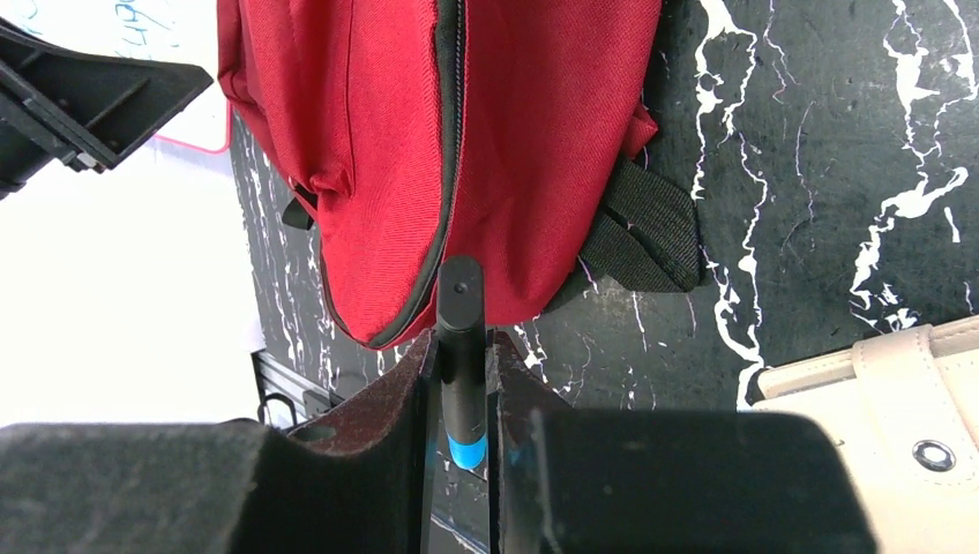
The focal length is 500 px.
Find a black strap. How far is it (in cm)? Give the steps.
Pixel: (641, 248)
Endpoints: (631, 290), (672, 184)
Span in the image = sqrt((672 - 631)^2 + (290 - 184)^2) = 114 px
Real span ≈ 5.4 cm
Distance from the camera = focal length * real span / span in the image = 500 * 5.4 / 114 = 23.7 cm
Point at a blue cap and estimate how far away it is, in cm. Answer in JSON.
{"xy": [466, 453], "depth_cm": 17.7}
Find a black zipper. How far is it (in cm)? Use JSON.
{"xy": [450, 25], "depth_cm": 14.7}
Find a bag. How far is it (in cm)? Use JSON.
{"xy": [447, 118], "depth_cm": 16.3}
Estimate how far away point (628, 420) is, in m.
0.034
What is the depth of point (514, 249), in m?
0.230
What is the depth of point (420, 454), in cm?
8.7
